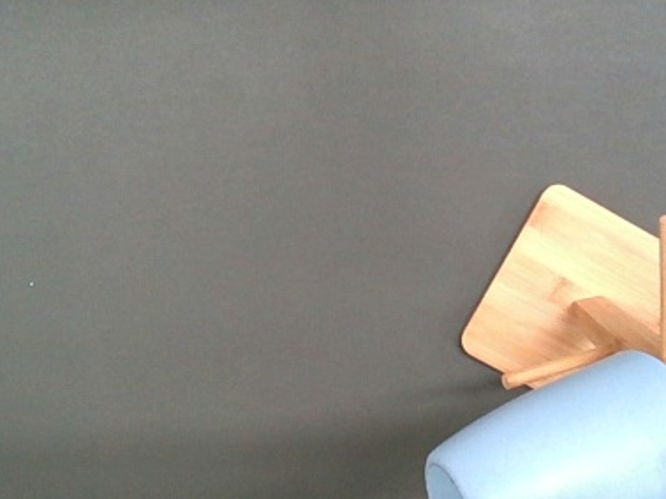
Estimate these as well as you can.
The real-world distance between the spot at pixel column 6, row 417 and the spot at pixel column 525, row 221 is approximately 50.4 centimetres.
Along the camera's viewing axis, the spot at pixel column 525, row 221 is 56.5 centimetres out.
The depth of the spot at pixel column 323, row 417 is 60.3 centimetres.
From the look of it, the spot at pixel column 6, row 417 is 64.4 centimetres from the camera.
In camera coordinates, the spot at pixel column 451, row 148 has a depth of 57.0 centimetres.
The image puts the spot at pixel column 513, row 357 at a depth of 56.7 centimetres.
